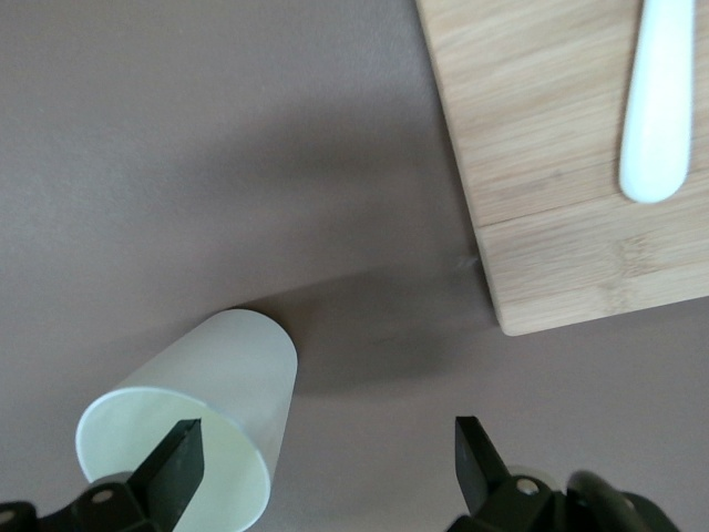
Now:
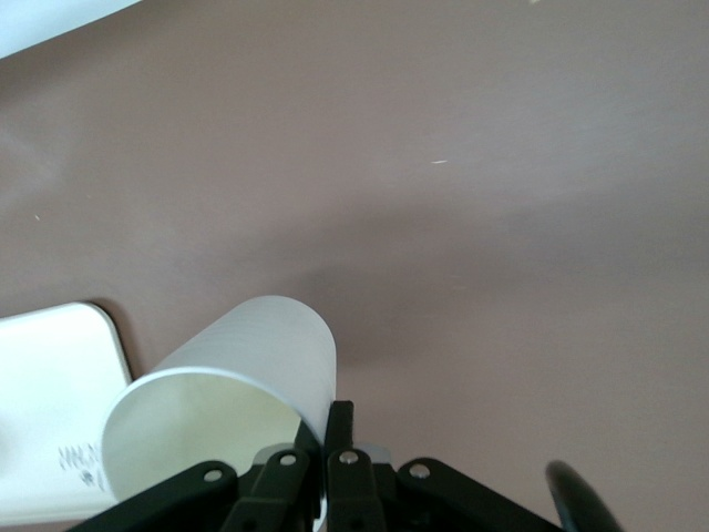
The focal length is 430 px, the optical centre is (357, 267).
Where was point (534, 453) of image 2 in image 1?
[120, 372]
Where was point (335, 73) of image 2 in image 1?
out of view
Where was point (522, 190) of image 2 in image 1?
out of view
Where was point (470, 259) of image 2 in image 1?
out of view
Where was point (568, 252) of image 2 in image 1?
[61, 52]
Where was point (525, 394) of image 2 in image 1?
[81, 291]
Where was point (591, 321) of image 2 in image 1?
[129, 173]
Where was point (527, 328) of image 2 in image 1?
[49, 191]
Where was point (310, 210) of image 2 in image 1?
out of view
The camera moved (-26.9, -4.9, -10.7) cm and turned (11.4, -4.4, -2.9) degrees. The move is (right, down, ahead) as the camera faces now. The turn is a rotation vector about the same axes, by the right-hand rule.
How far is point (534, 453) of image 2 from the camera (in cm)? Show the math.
Same point in image 1: (120, 372)
Lens distortion: small
With the camera's turn undone = (120, 372) rotated by (-11.4, 4.4, 2.9) degrees = (140, 450)
Shift in x = 140 - 534 = -394 px
Pixels from centre = 140 - 357 = -217 px
Depth = (focal length · move right - pixels from centre · move ahead) / shift = (430 · (-26.9) - (-217) · (-10.7)) / (-394) = (-11567 - 2321.9) / (-394) = -13888.9 / (-394) = 35.3 cm
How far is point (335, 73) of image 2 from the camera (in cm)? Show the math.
Same point in image 1: out of view, so can't triangulate
Estimated depth ≈ 33.3 cm
